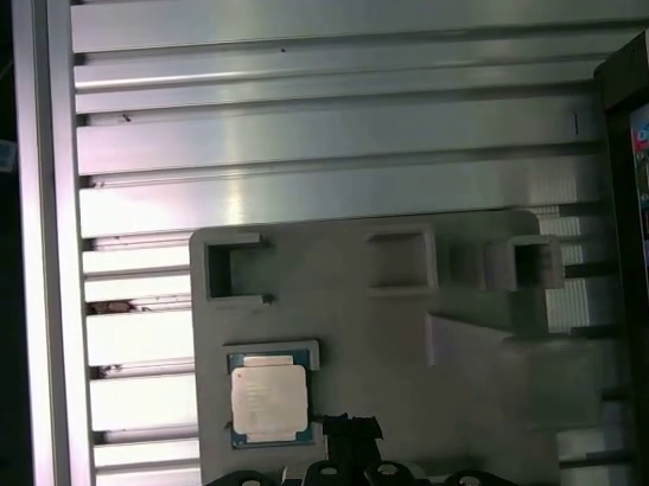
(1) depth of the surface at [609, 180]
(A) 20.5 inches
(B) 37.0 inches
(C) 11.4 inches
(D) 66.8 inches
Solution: C
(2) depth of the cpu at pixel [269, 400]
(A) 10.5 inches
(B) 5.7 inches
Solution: A
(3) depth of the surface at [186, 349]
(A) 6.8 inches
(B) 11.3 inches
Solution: B
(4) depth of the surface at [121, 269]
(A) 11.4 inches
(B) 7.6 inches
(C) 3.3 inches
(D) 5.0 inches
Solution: A
